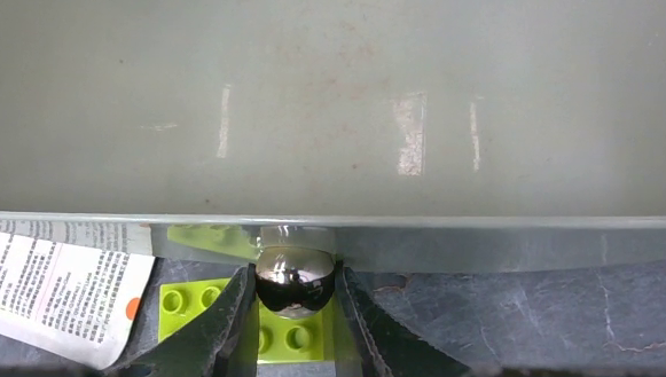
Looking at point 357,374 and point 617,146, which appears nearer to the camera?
point 357,374

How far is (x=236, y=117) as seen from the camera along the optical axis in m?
0.198

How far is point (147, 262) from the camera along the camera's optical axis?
0.204 meters

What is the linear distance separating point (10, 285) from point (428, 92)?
204 millimetres

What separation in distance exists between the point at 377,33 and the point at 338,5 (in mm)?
21

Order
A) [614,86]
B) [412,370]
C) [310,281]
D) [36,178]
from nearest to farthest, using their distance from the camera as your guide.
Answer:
[412,370] → [310,281] → [36,178] → [614,86]

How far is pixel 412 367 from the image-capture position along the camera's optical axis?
0.244 ft

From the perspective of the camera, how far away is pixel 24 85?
163mm

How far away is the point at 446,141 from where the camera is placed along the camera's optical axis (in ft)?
0.613

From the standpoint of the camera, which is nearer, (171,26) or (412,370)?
(412,370)

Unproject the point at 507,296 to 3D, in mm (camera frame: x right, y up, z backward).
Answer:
(61, -38, -175)

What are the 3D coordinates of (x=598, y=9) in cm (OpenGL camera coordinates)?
(9.8, 6.6, -19.3)

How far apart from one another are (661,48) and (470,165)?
0.079 metres

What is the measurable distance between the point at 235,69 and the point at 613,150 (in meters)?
0.144

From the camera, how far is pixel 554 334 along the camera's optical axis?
0.168m

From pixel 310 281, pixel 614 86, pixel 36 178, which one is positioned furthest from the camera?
pixel 614 86

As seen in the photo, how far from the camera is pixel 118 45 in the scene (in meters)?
0.191

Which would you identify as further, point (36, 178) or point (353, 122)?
point (353, 122)

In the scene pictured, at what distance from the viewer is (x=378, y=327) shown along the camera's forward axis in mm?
94

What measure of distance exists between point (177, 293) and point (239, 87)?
0.086 metres

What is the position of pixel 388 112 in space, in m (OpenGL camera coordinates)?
(0.021, 0.028, -0.193)

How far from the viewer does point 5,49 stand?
0.159 meters

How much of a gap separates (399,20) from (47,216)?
5.76 inches
